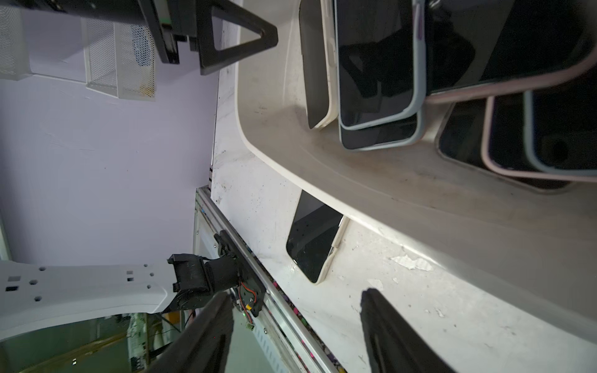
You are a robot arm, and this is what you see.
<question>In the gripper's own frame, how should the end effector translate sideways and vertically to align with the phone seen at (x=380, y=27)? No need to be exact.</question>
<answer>6 centimeters to the right, 11 centimeters up.</answer>
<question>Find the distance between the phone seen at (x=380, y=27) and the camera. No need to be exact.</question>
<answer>Roughly 15 centimeters.</answer>
